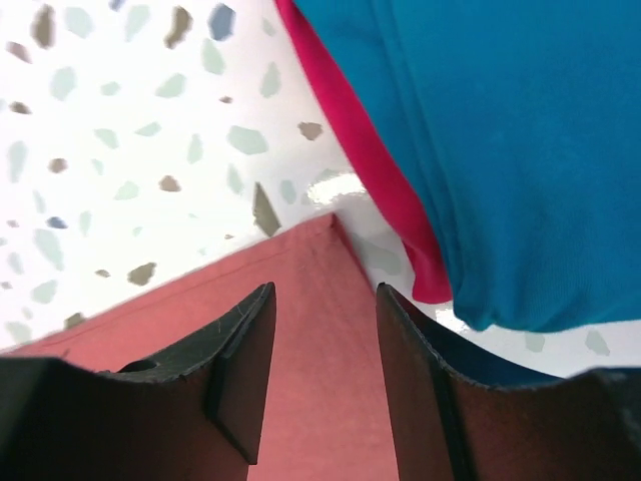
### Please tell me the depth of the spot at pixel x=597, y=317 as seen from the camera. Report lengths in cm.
roughly 11.1 cm

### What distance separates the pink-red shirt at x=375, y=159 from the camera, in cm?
roughly 15.6 cm

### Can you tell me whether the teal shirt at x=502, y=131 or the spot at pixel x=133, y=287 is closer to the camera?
the teal shirt at x=502, y=131

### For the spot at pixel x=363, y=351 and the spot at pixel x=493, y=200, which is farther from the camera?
the spot at pixel x=363, y=351

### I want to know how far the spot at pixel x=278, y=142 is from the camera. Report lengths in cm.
roughly 18.9 cm

